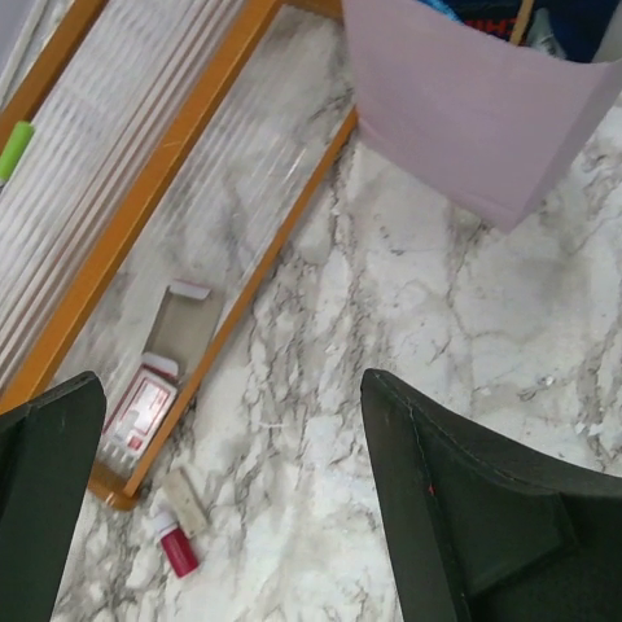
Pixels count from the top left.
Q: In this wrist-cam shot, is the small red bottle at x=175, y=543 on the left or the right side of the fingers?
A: Left.
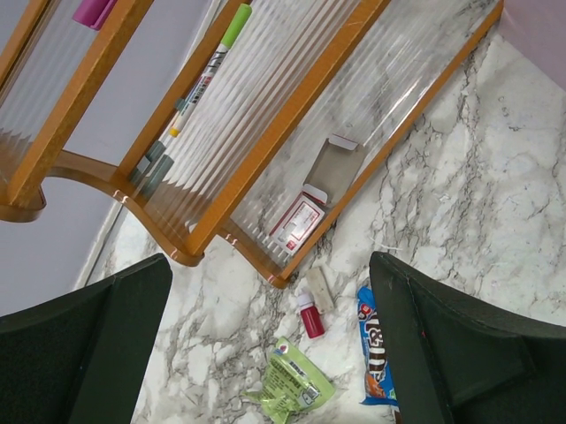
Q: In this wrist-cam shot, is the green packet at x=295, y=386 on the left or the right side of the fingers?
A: Right.
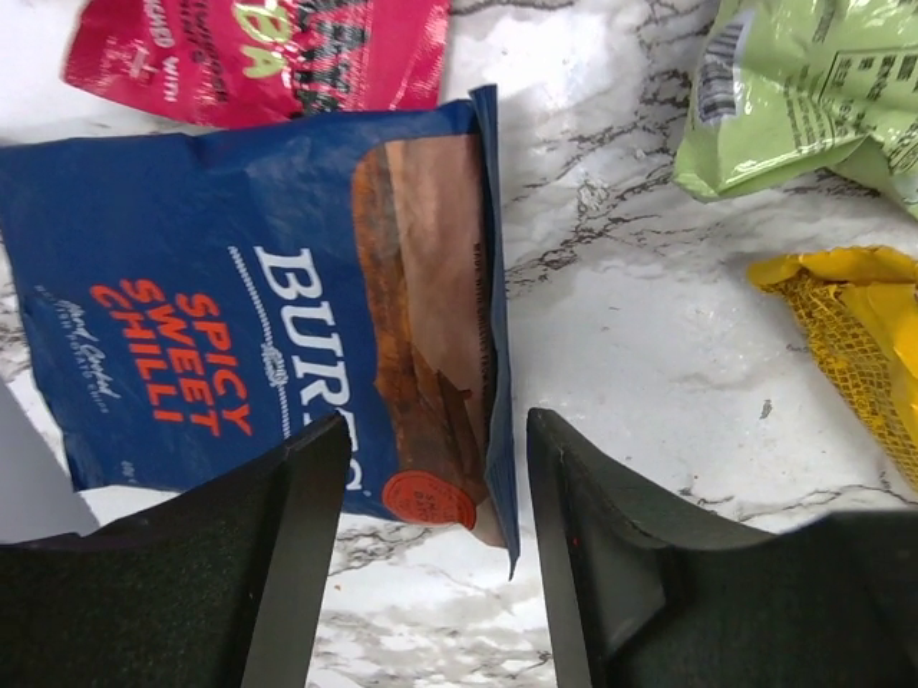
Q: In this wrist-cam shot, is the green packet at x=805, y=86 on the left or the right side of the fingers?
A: Right.
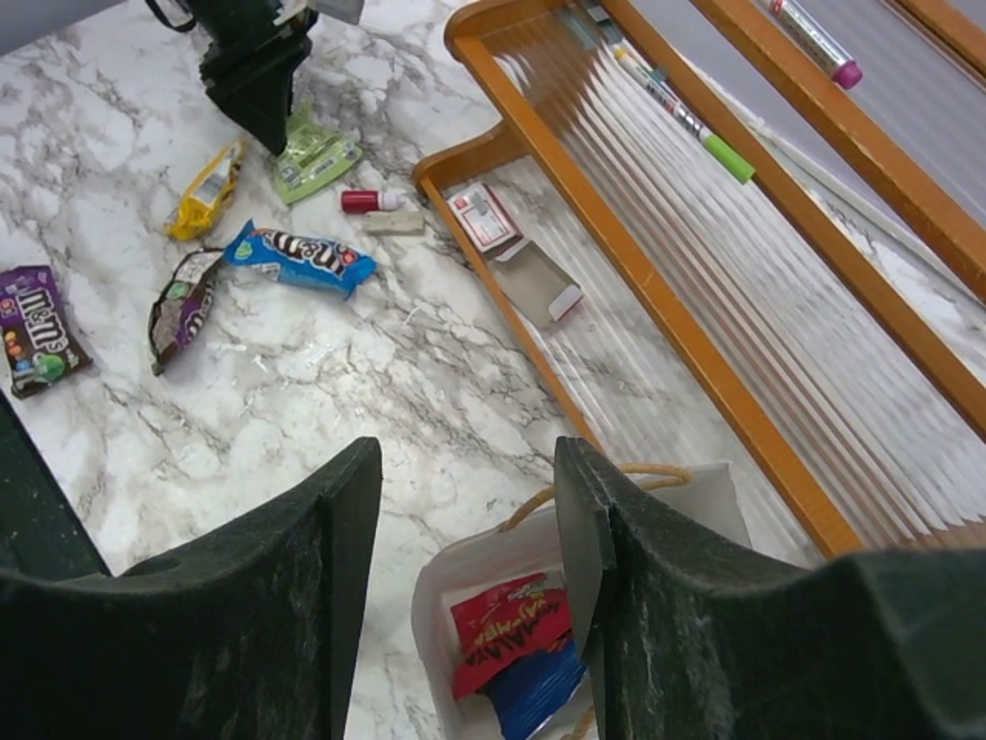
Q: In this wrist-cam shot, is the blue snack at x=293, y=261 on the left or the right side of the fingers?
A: Left.
